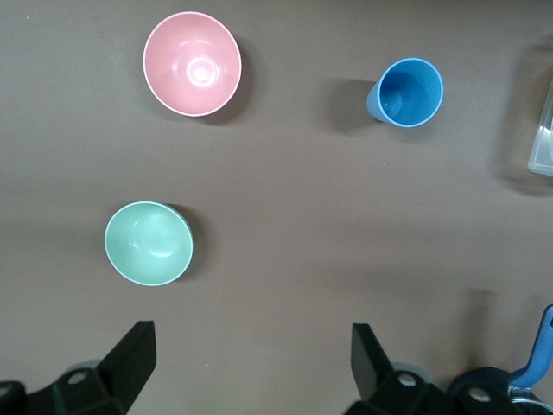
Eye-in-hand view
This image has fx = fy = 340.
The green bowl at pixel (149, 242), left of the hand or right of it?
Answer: Left.
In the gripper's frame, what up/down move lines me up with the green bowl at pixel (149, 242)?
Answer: Down: 1.7 inches.
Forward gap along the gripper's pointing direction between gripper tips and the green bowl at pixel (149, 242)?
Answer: 15.5 inches.
